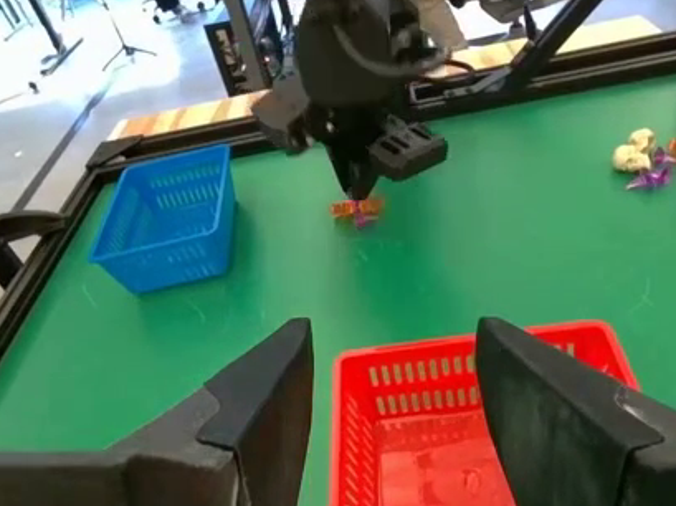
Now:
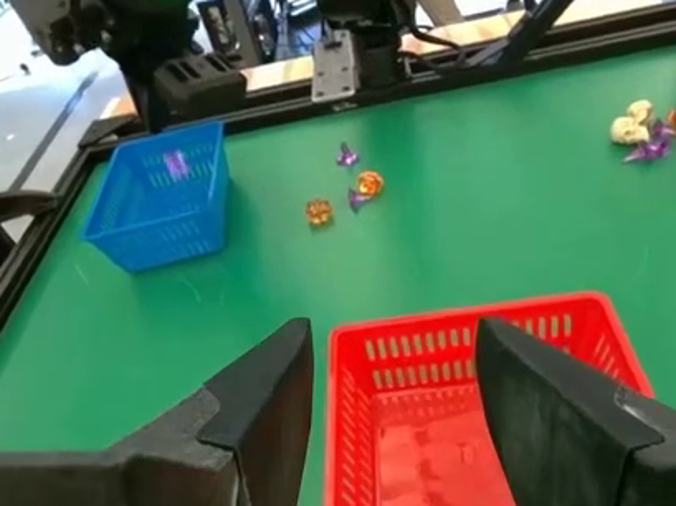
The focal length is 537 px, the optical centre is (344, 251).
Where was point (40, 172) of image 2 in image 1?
[46, 189]
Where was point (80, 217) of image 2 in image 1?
[87, 238]
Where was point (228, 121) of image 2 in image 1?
[235, 144]
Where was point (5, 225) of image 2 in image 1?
[13, 245]
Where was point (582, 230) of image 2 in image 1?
[585, 257]
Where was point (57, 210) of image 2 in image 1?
[64, 231]
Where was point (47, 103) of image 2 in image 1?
[55, 120]
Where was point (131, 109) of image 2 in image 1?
[138, 132]
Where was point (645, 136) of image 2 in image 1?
[647, 164]
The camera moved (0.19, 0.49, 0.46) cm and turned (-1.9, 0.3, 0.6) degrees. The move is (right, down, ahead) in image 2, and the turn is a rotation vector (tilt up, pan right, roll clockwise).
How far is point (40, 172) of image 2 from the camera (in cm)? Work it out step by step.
In image 1: (46, 189)
Lens distortion: small
With the camera's turn undone = (46, 189) rotated by (1.9, -0.3, -0.6) degrees = (40, 174)
Shift in y = 174 − 172 = 2 px, too small to triangulate
Depth by eye ≈ 251.6 cm
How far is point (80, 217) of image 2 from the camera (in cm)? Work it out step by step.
In image 1: (87, 238)
Lens distortion: small
With the camera's turn undone = (87, 238) rotated by (1.9, -0.3, -0.6) degrees = (83, 223)
Shift in y = 223 − 217 = 6 px, too small to triangulate
Depth by eye ≈ 57.0 cm
